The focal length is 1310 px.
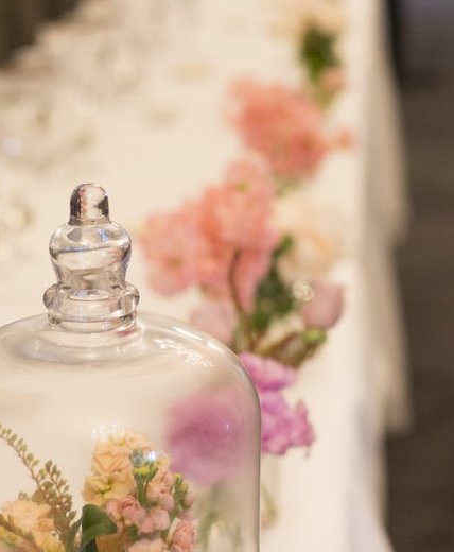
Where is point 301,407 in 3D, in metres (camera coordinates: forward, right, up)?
(0.98, 0.06, -0.10)

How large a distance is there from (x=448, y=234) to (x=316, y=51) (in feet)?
6.51

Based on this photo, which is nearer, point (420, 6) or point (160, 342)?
point (160, 342)

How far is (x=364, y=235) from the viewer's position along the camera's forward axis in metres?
2.38

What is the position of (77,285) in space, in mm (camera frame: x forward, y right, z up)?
(733, -83, -5)

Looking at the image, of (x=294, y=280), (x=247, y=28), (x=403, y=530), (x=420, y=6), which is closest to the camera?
(x=294, y=280)

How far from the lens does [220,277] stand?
3.89 ft

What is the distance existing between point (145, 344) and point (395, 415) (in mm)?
2269

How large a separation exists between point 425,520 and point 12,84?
1.21 metres

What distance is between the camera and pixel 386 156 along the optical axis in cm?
396

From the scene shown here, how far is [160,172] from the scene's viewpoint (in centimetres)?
222

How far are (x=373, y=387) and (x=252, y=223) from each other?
71 centimetres

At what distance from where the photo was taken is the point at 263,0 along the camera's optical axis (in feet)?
13.4

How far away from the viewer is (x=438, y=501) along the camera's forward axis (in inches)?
108

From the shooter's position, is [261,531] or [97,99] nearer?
[261,531]

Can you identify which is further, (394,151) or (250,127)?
(394,151)

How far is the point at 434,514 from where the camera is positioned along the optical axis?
8.83 feet

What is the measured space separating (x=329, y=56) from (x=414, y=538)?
0.99m

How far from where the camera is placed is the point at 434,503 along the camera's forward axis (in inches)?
108

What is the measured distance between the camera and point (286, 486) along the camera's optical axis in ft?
3.88

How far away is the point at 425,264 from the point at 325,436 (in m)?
3.03

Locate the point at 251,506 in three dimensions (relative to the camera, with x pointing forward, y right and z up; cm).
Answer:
(81, 2, -14)

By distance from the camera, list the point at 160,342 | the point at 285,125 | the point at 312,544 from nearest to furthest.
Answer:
the point at 160,342 < the point at 312,544 < the point at 285,125
